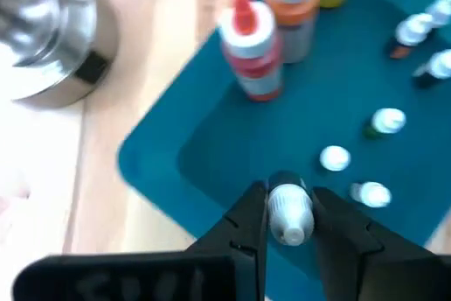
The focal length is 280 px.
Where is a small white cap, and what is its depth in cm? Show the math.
Pixel: (389, 117)
Edge pixels: (389, 108), (389, 133)
Size in the image = 133 - 108 = 25 px
True size ≈ 1.7 cm
Depth = focal length · true size / size in the image = 280 · 1.7 / 25 = 19.0 cm
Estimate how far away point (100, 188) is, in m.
0.242
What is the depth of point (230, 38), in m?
0.148
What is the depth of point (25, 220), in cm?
24.2
